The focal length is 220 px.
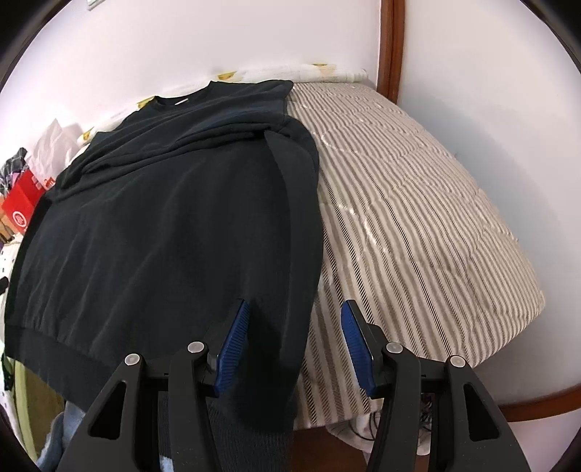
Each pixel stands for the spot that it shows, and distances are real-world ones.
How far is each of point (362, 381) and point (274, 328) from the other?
65 mm

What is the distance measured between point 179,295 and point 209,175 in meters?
0.121

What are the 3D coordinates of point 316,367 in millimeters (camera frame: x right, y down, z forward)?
(12, 68, 119)

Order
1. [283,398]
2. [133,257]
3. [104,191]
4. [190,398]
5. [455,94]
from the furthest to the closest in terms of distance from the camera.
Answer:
[455,94]
[104,191]
[133,257]
[283,398]
[190,398]

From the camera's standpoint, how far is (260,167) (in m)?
0.207

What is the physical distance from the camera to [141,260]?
150mm

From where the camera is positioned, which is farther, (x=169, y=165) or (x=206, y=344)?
(x=169, y=165)

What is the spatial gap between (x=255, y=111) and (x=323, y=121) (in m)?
0.098

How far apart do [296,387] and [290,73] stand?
591mm

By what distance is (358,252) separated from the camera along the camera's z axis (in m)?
0.162

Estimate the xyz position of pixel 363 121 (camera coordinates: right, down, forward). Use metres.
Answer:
(0.105, -0.196, 0.295)

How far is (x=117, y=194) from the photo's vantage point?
0.648ft

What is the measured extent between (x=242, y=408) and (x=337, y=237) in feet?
0.437

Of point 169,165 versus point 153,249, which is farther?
point 169,165

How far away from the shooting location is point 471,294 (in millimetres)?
139

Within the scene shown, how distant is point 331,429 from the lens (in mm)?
98

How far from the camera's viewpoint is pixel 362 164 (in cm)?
22.3

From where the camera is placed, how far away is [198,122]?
273mm

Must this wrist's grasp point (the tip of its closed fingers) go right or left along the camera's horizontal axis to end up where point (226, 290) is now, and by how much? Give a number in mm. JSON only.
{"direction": "left", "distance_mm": 46}

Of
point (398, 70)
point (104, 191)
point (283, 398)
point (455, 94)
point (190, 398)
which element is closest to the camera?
point (190, 398)

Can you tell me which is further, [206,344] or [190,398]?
[206,344]

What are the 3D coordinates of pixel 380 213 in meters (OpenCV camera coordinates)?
(0.074, -0.032, 0.184)

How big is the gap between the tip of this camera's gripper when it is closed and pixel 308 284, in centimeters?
2.0

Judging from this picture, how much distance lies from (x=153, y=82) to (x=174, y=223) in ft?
1.906

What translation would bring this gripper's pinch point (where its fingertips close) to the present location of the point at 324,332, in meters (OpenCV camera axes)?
(0.017, 0.013, 0.002)

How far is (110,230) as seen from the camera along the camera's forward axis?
17.0cm

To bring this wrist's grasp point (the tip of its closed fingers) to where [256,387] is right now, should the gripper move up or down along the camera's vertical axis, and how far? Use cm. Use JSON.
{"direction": "down", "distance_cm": 3.8}
